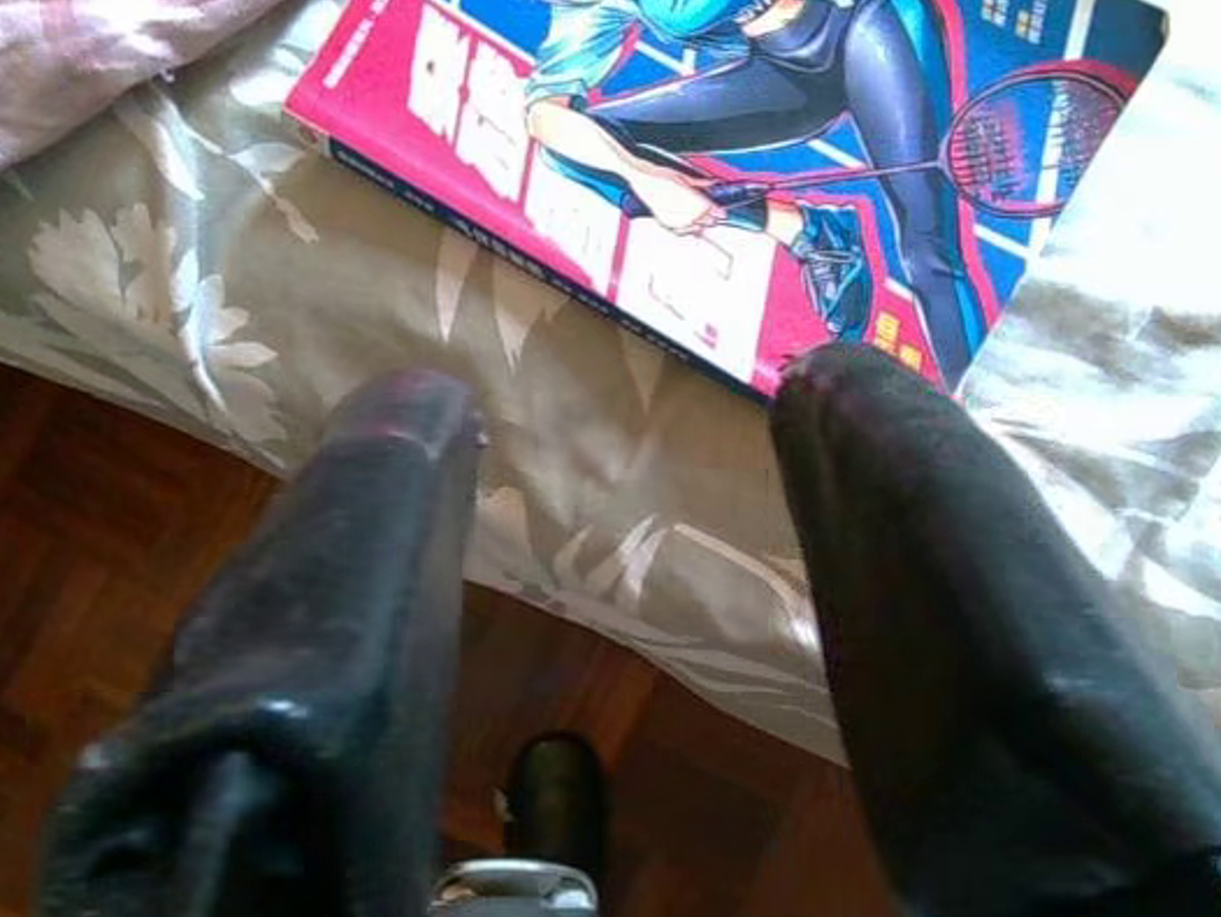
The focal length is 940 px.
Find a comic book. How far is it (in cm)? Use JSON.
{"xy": [767, 156], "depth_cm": 26.5}
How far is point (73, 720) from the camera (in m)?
0.710
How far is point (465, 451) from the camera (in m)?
0.088
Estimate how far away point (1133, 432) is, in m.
0.269
